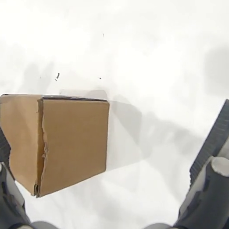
Which lies at the greater depth: point <181, 136> or point <50, 91>?
(A) point <50, 91> (B) point <181, 136>
-> A
In this photo, does the carton seen at <54, 142> lie less than 0.4 meters from the point the shot was taken from?
(A) Yes (B) No
-> A
What's the distance to point <52, 178> from the camera position?
(A) 0.174 meters (B) 0.350 meters (C) 1.410 meters (D) 0.702 meters
-> A
Depth comparison between point <85, 228> and point <181, 55>: which is farther?
(A) point <85, 228> (B) point <181, 55>
-> A
Estimate the distance between the camera and point <105, 56>.
(A) 0.774 meters (B) 0.415 meters (C) 1.444 meters (D) 0.223 meters
-> D
How much distance separates the camera from point <156, 140>?
(A) 0.091 meters (B) 0.063 meters (C) 0.132 meters (D) 0.192 meters
-> D
Measure the carton seen at <54, 142> to point <50, 91>, straight line.
(A) 0.085 meters (B) 0.055 meters (C) 0.201 meters (D) 0.131 meters
-> D
